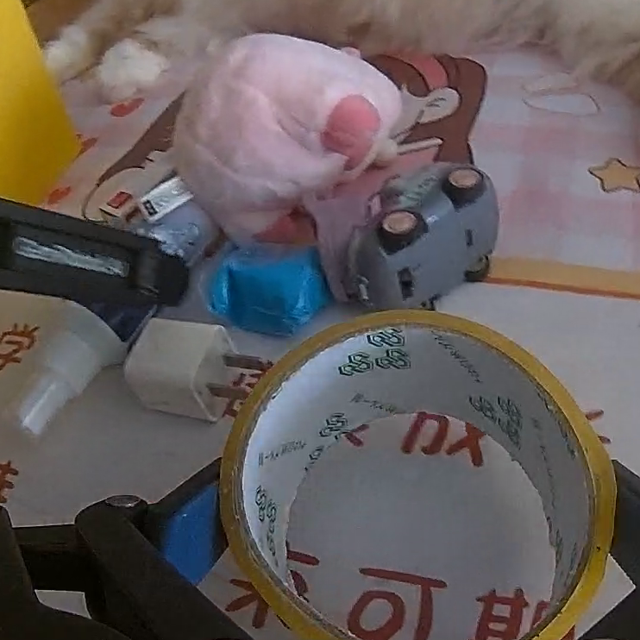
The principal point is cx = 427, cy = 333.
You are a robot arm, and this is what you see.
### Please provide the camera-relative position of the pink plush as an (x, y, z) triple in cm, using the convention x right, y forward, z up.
-4.6, 21.6, 6.9

